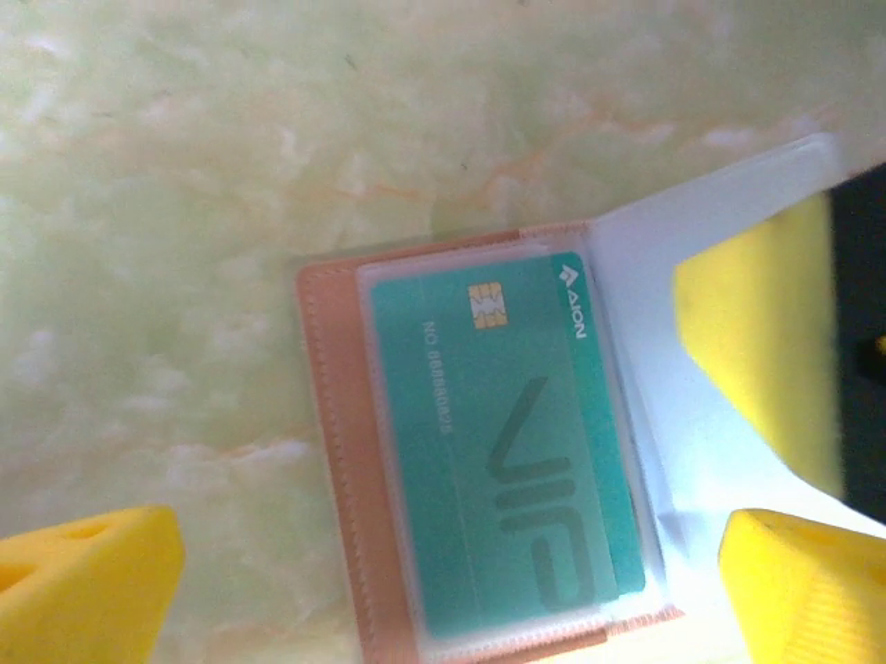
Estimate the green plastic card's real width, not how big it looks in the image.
About 0.055 meters.

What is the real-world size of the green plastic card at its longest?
About 0.086 meters.

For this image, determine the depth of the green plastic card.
About 0.130 meters.

